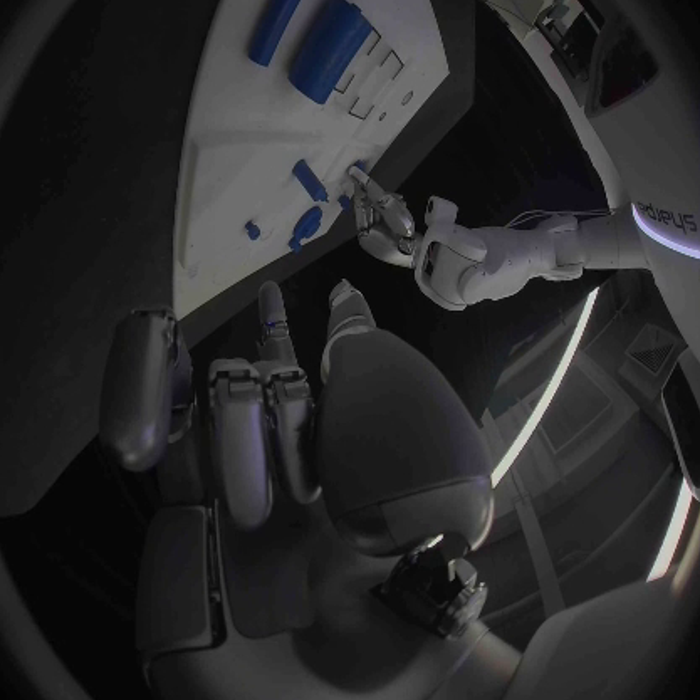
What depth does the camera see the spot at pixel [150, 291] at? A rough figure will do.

17 cm

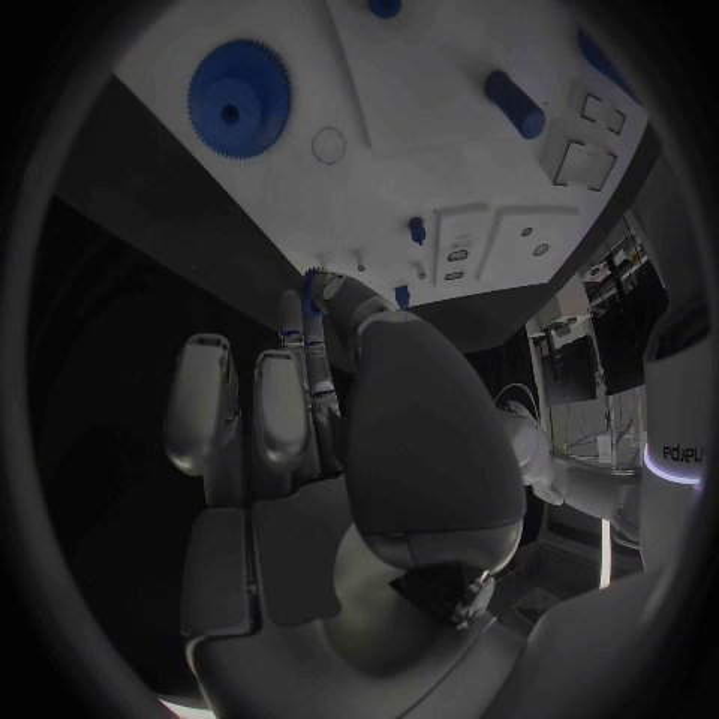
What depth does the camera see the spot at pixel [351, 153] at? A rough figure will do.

11 cm

